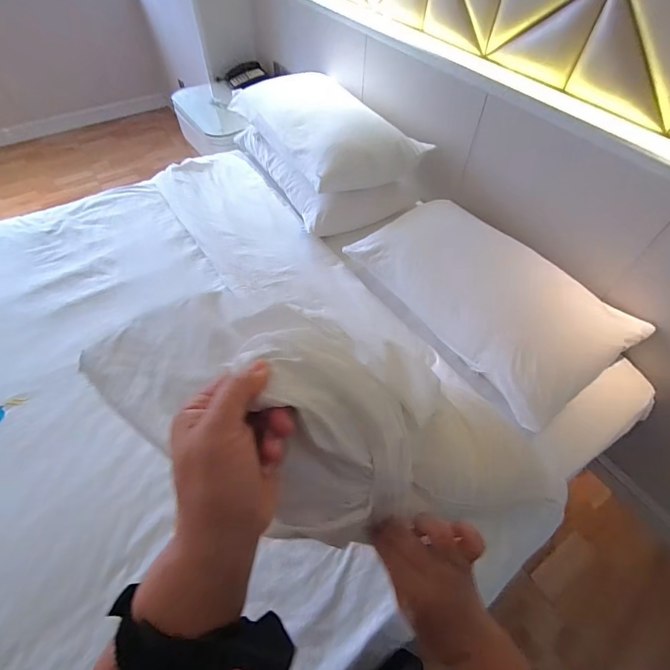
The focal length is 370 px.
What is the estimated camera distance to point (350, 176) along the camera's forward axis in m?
1.226

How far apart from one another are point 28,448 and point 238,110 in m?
1.438

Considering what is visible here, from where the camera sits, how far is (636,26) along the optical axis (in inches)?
34.90

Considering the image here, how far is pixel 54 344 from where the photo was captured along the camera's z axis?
1.043m

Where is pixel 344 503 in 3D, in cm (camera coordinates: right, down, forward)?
(0.9, 15.7, 34.5)

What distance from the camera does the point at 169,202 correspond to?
148.5 cm

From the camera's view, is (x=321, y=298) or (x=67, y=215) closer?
(x=321, y=298)

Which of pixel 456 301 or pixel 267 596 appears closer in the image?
pixel 267 596

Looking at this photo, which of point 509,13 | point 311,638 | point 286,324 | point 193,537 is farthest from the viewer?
point 509,13

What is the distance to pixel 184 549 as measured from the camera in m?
0.207

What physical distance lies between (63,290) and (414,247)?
44.54 inches

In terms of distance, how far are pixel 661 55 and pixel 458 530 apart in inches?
46.58

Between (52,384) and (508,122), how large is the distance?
1.493 m

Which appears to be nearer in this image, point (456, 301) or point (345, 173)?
point (456, 301)

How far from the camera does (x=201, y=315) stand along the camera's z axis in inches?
15.45

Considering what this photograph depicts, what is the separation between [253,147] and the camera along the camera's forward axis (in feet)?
5.286

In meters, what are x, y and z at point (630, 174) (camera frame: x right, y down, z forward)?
(0.746, -0.405, 0.937)

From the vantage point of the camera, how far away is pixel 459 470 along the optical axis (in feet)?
1.485

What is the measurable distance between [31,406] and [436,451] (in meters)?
1.038

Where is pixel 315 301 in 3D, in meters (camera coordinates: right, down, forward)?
(-0.058, -0.101, 1.127)

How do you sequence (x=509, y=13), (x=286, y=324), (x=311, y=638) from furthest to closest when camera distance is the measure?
(x=509, y=13), (x=311, y=638), (x=286, y=324)

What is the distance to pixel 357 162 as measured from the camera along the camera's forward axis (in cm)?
121.0

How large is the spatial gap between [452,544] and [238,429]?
0.236 meters
